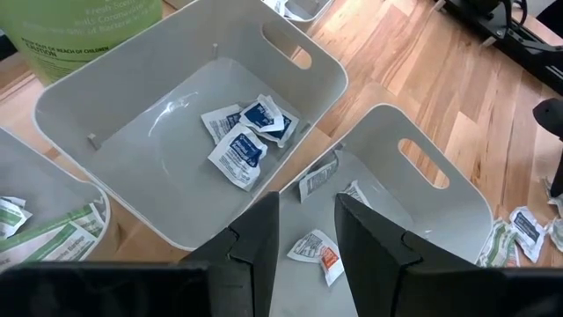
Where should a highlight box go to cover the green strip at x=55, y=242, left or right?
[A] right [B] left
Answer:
B
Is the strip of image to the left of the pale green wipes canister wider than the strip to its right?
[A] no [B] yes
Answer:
A
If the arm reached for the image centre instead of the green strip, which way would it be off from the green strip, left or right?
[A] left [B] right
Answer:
B
